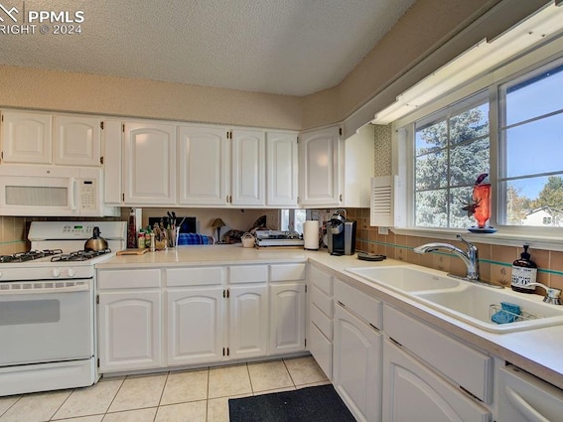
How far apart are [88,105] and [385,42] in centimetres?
230

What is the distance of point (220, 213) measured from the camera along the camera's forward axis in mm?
3536

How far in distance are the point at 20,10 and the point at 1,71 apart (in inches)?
32.6

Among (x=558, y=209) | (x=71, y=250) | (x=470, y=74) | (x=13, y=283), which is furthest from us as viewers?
(x=71, y=250)

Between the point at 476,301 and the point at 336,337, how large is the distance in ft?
2.68

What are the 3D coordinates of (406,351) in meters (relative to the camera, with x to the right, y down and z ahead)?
(0.52, 0.58, 1.11)

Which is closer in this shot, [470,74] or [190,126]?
[470,74]

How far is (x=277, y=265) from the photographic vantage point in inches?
84.1

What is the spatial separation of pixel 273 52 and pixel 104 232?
2.03 metres

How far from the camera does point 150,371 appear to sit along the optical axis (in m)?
1.99

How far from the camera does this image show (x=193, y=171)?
239 centimetres

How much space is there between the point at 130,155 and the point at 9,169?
2.78 feet

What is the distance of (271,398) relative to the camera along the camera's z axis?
5.71 ft

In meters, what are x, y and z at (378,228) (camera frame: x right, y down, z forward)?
(0.80, 0.15, 2.20)

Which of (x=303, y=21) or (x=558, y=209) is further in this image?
(x=303, y=21)

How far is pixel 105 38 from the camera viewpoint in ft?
5.72

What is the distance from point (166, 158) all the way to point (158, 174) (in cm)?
16

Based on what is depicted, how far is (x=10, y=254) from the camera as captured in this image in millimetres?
2080

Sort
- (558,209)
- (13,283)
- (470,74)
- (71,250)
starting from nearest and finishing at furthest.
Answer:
(558,209), (470,74), (13,283), (71,250)

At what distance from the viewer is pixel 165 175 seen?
2333 mm

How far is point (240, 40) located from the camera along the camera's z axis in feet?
5.78

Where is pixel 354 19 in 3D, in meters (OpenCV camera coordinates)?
(0.43, -1.13, 1.57)

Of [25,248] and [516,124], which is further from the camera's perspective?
[25,248]
